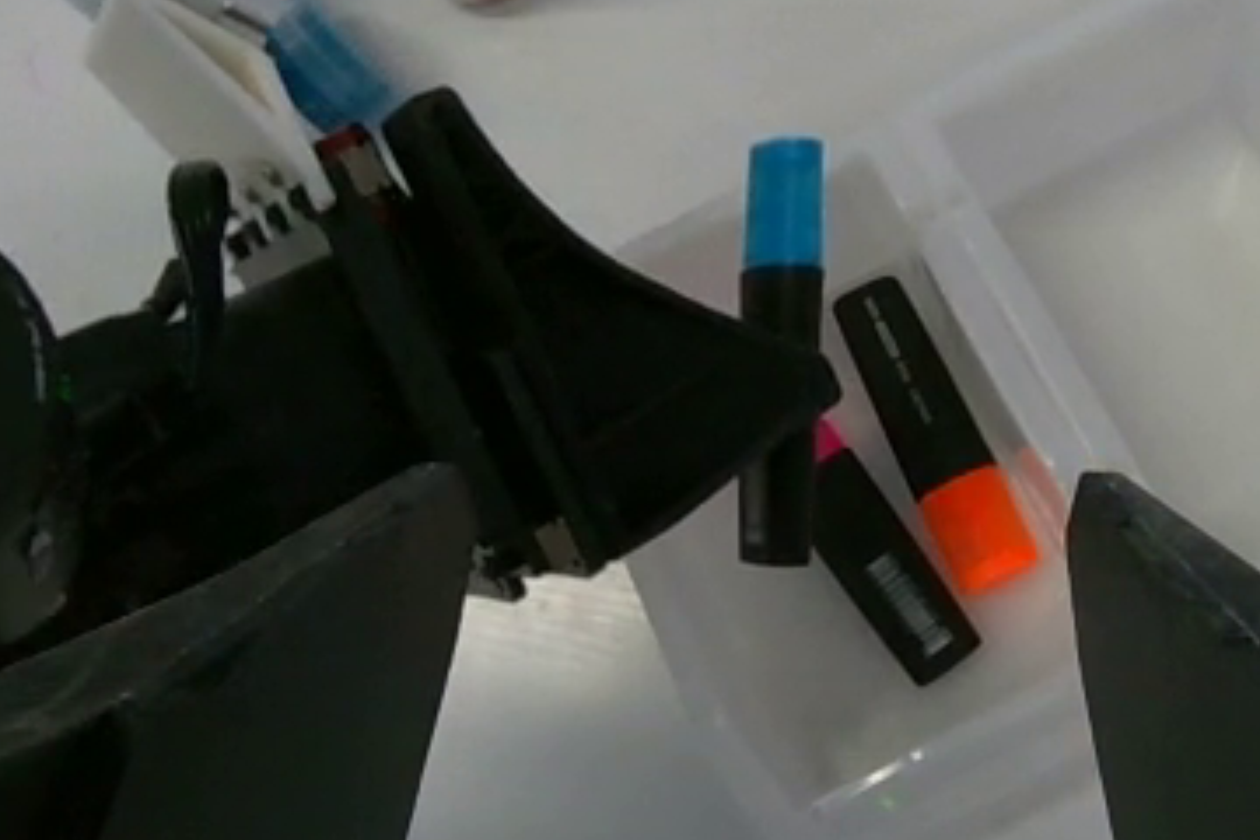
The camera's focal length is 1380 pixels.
1. Estimate the camera's range to the blue-capped marker at column 778, row 285.
(A) 7.4 cm
(B) 19.4 cm
(C) 31.5 cm
(D) 11.9 cm
(C)
2. Estimate the camera's range to the orange cap.
(A) 41.1 cm
(B) 20.1 cm
(C) 14.1 cm
(D) 28.7 cm
(A)
3. What's the orange cap's width?
(A) 5.3 cm
(B) 10.8 cm
(C) 1.3 cm
(D) 2.6 cm
(D)
